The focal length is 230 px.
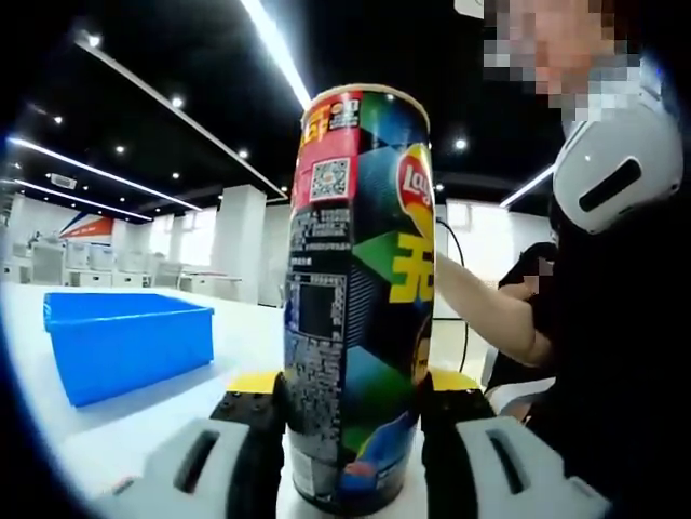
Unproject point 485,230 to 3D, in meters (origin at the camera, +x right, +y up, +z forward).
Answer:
(2.937, 0.715, 4.496)

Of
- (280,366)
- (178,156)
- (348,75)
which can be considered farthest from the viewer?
(178,156)

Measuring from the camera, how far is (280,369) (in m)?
0.265

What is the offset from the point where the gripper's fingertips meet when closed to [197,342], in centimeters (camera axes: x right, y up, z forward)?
(-18.7, -4.5, 9.0)

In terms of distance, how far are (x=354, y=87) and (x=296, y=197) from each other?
0.054m

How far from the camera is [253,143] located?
302.6 centimetres

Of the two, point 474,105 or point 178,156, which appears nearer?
point 474,105

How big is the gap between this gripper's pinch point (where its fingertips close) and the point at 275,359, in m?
0.227

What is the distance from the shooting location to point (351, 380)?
0.218 feet

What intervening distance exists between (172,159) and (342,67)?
347.3 centimetres

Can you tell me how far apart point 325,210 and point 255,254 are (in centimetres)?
476.4

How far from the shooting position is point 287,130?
110.54 inches

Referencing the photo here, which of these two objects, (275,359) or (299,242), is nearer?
(299,242)

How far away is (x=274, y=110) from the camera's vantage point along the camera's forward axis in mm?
2362

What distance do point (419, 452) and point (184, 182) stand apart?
5634 millimetres

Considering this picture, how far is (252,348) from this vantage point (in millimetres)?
327

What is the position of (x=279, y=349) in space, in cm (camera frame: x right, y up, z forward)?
(-12.3, -14.2, 34.1)

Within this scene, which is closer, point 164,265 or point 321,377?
point 321,377

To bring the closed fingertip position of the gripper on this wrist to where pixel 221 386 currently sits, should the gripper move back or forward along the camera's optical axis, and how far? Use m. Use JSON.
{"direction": "forward", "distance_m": 0.063}

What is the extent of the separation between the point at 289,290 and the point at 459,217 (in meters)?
5.207

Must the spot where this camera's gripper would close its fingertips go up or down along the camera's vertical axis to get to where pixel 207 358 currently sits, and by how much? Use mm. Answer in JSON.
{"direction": "down", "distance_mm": 73}

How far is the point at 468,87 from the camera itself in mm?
1739

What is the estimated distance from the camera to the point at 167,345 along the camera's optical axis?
0.553 feet

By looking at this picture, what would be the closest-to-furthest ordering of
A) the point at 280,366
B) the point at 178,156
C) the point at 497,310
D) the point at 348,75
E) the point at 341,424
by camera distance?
the point at 341,424
the point at 280,366
the point at 497,310
the point at 348,75
the point at 178,156

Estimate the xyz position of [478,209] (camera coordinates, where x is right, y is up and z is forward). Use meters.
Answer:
(2.840, 1.220, 4.566)

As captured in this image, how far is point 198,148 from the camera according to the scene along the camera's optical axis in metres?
2.838

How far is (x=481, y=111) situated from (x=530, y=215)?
3761 mm
